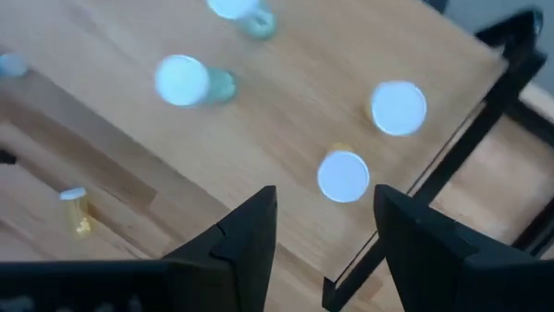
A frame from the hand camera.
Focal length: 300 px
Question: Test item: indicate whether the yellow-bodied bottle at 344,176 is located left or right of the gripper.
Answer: Pretty sure it's right.

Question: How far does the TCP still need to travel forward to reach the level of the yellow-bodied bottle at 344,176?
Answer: 0.041 m along the approach axis.

